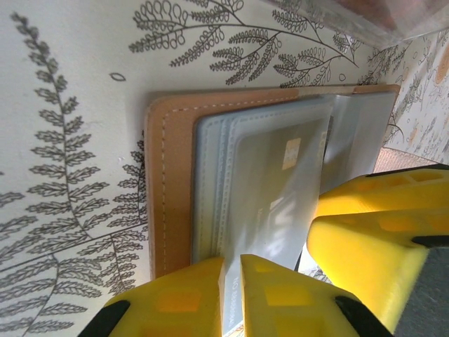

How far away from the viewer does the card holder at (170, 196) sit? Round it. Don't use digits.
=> Seven centimetres
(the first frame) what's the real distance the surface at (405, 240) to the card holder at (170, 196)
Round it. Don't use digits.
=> Seven centimetres
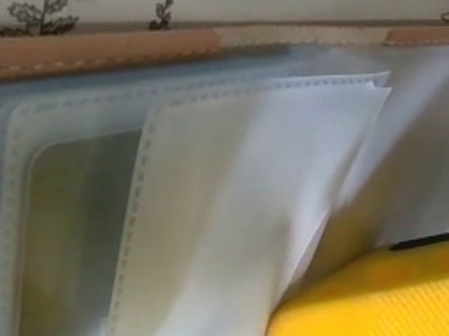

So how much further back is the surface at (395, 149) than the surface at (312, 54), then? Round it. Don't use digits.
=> Three centimetres
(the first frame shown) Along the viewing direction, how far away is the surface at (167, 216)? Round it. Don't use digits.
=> Seven centimetres
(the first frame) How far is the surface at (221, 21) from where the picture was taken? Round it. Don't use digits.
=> Seven centimetres
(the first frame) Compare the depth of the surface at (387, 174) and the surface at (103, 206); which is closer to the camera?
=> The surface at (103, 206)
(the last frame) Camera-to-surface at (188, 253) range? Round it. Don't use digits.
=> Eleven centimetres
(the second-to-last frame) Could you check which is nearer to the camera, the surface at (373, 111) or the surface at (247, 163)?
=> The surface at (247, 163)
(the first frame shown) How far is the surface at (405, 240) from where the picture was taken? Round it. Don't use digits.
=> Eight centimetres
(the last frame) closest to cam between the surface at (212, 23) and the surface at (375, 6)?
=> The surface at (212, 23)
